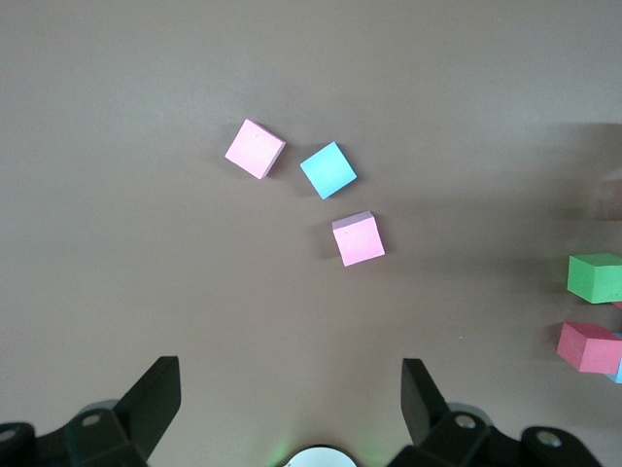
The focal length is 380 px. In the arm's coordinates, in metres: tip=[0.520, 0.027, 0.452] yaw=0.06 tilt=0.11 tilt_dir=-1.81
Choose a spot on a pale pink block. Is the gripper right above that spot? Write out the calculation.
Pale pink block: at (256, 148)
Spot straight below the gripper: (316, 222)
Error right in the picture ≈ -0.081 m
Error up in the picture ≈ 0.116 m
Picture right, in the arm's axes = (cos(yaw), sin(yaw)) = (cos(0.06), sin(0.06)) = (0.998, 0.060)
Picture up, in the arm's axes = (-sin(yaw), cos(yaw)) = (-0.060, 0.998)
Move = error right × picture right + error up × picture up = -0.081 × (0.998, 0.060) + 0.116 × (-0.060, 0.998) = (-0.088, 0.111) m
Target = tip + move = (0.520, 0.027) + (-0.088, 0.111) = (0.432, 0.138) m
Length of the move = √((-0.088)² + 0.111²) = 0.142 m
Lined up (within 0.02 m)? 0.142 ≥ 0.02, so no
